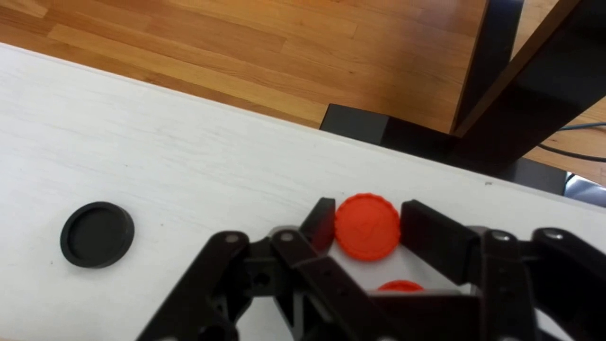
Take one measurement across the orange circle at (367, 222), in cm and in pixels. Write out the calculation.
Real size ≈ 3.2 cm
Edges: (367, 193), (367, 261)
Apparent size = 261 − 193 = 68 px
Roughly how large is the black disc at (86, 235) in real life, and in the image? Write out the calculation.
Real size ≈ 3.3 cm
Edges: (60, 235), (133, 235)
Apparent size = 133 − 60 = 73 px
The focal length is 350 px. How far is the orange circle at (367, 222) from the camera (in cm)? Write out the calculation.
Depth = focal length × real size ÷ apparent size = 350 × 3.2 ÷ 68 = 16.5 cm
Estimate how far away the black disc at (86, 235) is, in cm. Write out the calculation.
Depth = focal length × real size ÷ apparent size = 350 × 3.3 ÷ 73 = 15.8 cm
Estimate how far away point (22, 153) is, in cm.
18.6
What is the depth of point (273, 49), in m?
0.989
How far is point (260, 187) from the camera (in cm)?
17.3
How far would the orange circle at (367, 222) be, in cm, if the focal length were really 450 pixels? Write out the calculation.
Depth = focal length × real size ÷ apparent size = 450 × 3.2 ÷ 68 = 21.2 cm
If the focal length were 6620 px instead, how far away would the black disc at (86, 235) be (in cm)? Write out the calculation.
Depth = focal length × real size ÷ apparent size = 6620 × 3.3 ÷ 73 = 299.3 cm
